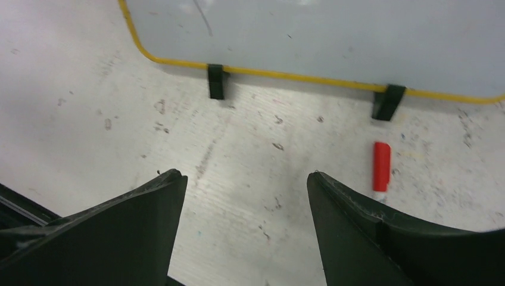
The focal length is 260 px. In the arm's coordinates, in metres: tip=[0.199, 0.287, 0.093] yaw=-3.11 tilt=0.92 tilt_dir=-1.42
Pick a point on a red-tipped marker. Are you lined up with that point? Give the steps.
Red-tipped marker: at (381, 147)
Spot straight below the gripper: (262, 166)
Error right in the picture ≈ 0.102 m
Error up in the picture ≈ 0.017 m
Picture right, in the arm's axes = (cos(yaw), sin(yaw)) = (cos(-3.11), sin(-3.11)) = (-1.000, -0.032)
Picture up, in the arm's axes = (-sin(yaw), cos(yaw)) = (0.032, -1.000)
Move = error right · picture right + error up · picture up = 0.102 · (-1.000, -0.032) + 0.017 · (0.032, -1.000) = (-0.101, -0.020) m
Target = tip + move = (0.199, 0.287) + (-0.101, -0.020) = (0.098, 0.267) m
Length of the move = √((-0.101)² + (-0.020)²) = 0.103 m
Lined up (within 0.02 m)? 0.103 ≥ 0.02, so no
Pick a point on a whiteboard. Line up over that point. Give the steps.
Whiteboard: at (425, 44)
Spot straight below the gripper: (262, 166)
Error right in the picture ≈ 0.115 m
Error up in the picture ≈ 0.083 m
Picture right, in the arm's axes = (cos(yaw), sin(yaw)) = (cos(-3.11), sin(-3.11)) = (-1.000, -0.032)
Picture up, in the arm's axes = (-sin(yaw), cos(yaw)) = (0.032, -1.000)
Move = error right · picture right + error up · picture up = 0.115 · (-1.000, -0.032) + 0.083 · (0.032, -1.000) = (-0.112, -0.087) m
Target = tip + move = (0.199, 0.287) + (-0.112, -0.087) = (0.087, 0.200) m
Length of the move = √((-0.112)² + (-0.087)²) = 0.142 m
Already lined up (within 0.02 m)? 0.142 ≥ 0.02, so no
